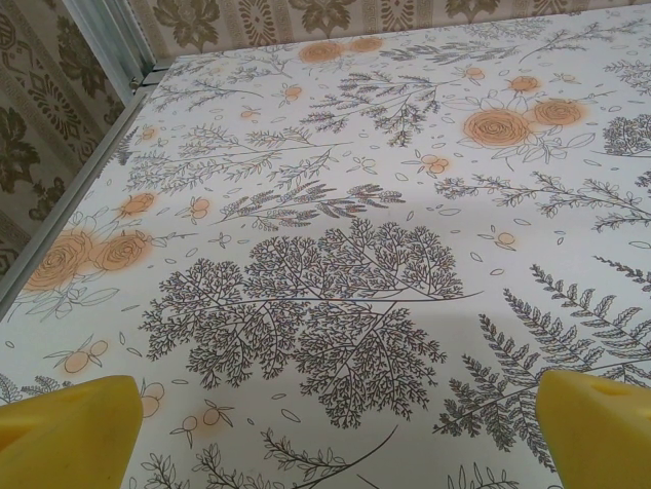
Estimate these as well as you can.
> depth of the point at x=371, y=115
11.1 in from the camera.
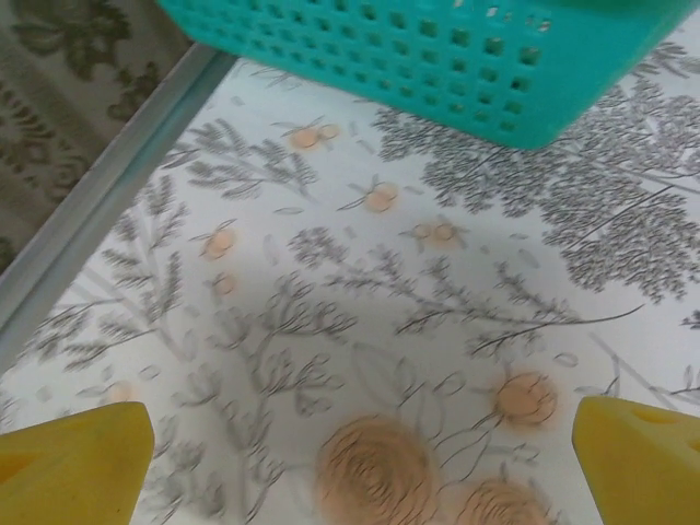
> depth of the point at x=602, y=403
3.3 in from the camera.
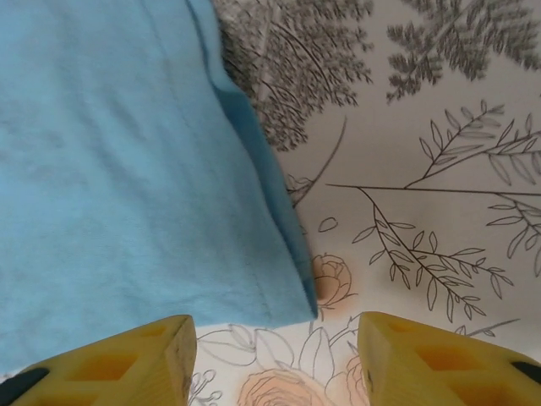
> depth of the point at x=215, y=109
4.8 in from the camera.
